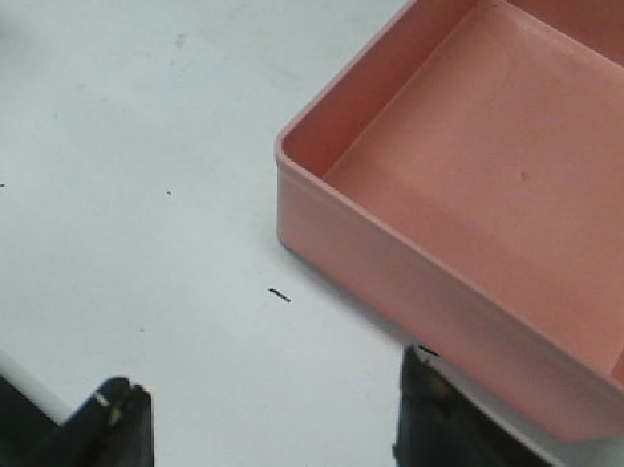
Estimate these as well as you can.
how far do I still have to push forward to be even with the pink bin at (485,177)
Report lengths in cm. 34.9 centimetres
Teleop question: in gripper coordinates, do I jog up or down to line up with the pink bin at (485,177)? down
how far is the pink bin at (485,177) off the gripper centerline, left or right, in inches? right 6.0 inches
